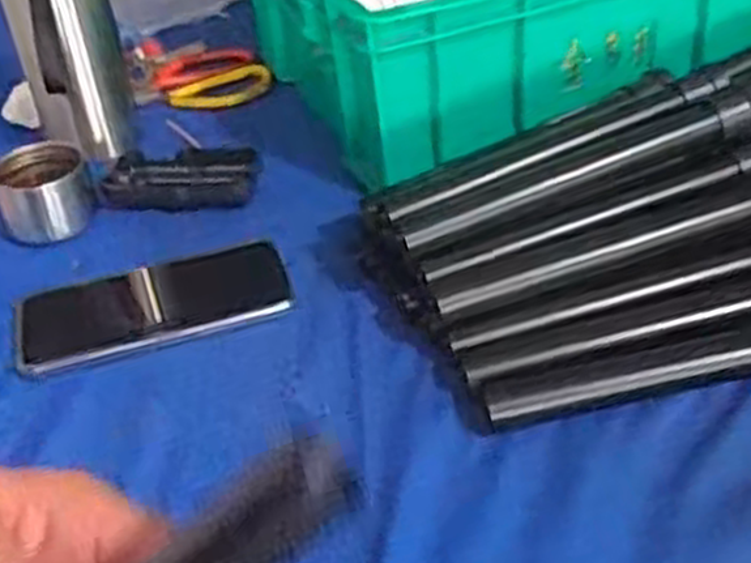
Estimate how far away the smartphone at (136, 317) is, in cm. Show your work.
Edges: (13, 342), (287, 272)
Real size across the line of sight ≈ 17.7 cm
Size in the image = √((287 - 13)² + (342 - 272)²) = 283 px
Focal length ≈ 1020 px
Depth = focal length × real size / size in the image = 1020 × 17.7 / 283 = 63.8 cm
